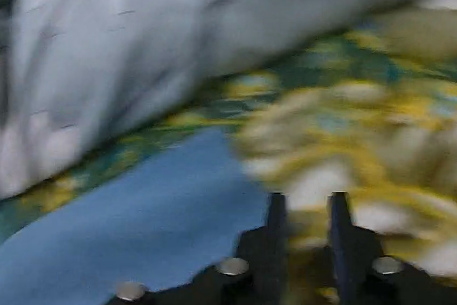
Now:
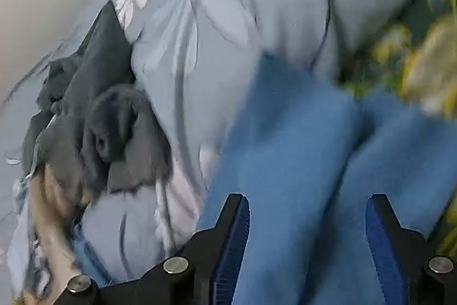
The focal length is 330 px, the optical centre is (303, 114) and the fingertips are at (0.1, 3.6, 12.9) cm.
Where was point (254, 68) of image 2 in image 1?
[111, 56]
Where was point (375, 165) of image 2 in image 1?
[177, 207]
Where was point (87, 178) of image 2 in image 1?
out of view
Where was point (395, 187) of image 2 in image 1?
[194, 234]
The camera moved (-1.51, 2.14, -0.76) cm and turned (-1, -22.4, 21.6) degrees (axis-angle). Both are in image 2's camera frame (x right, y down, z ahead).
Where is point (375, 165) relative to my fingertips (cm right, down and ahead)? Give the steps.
Same point in image 1: (177, 207)
Lens distortion: too large to triangulate
Estimated depth ≈ 15.3 cm
Right of the camera = (x - centre x) · depth / focal length = (375 - 303) · 15.3 / 330 = 3.3 cm
Down from the camera = (y - centre y) · depth / focal length = (165 - 114) · 15.3 / 330 = 2.4 cm
From the fingertips = (right, down, depth) - fingertips = (3.3, 2.4, 15.3) - (0.1, 3.6, 12.9) = (3.2, -1.2, 2.4) cm
Between the fingers? no
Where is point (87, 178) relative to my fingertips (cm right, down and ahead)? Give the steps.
Same point in image 1: out of view, so can't triangulate
Estimated depth ≈ 26.8 cm
Right of the camera ≈ -21.1 cm
Down from the camera ≈ 6.2 cm
From the fingertips = (right, down, depth) - fingertips = (-21.1, 6.2, 26.8) - (0.1, 3.6, 12.9) = (-21.2, 2.6, 13.9) cm
Between the fingers? no
